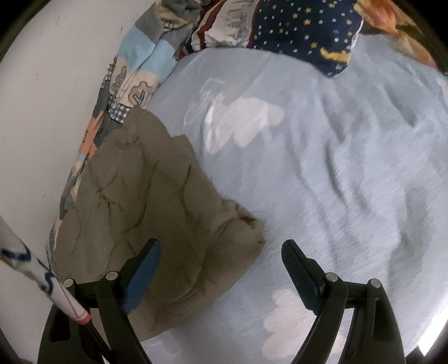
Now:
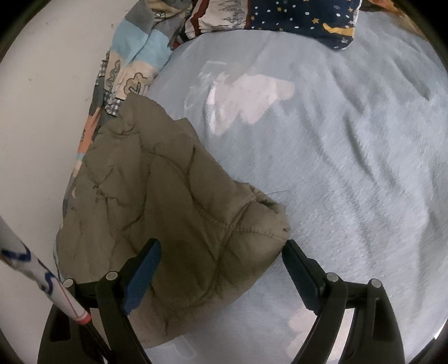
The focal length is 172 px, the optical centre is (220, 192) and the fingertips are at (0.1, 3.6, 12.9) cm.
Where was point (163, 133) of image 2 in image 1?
[163, 151]
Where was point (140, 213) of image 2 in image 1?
[139, 219]
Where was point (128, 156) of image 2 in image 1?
[131, 167]
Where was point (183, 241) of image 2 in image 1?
[175, 246]
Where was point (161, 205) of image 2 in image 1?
[158, 213]
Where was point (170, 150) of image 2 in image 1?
[169, 167]
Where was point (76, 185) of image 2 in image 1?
[78, 186]
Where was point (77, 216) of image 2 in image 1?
[78, 217]
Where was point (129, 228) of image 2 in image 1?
[128, 232]
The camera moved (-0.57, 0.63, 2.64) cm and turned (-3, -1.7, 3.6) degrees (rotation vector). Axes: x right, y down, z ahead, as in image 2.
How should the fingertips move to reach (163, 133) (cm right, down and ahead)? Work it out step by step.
Same point in image 1: (163, 151)
Lens distortion: too large to triangulate
Depth ≈ 15.4 cm
Right of the camera ≈ -5.5 cm
Down from the camera ≈ -5.7 cm
From the fingertips = (right, down, depth) - fingertips = (-5.5, -5.7, 15.4) - (0.1, 3.6, 12.9) = (-5.6, -9.3, 2.5) cm
Would the fingertips close on that exact spot? no
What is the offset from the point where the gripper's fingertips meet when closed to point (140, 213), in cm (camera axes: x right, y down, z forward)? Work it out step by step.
Same point in image 1: (139, 219)
Lens distortion: small
Corrected for the turn = (139, 219) rotated by (3, 1.7, -3.6) degrees = (147, 214)
Parallax in x = 147 - 140 = 7 px, too small to triangulate
Depth ≈ 15.5 cm
Right of the camera ≈ -7.8 cm
Down from the camera ≈ 2.1 cm
From the fingertips = (right, down, depth) - fingertips = (-7.8, 2.1, 15.5) - (0.1, 3.6, 12.9) = (-7.9, -1.5, 2.6) cm
Would the fingertips close on that exact spot? no
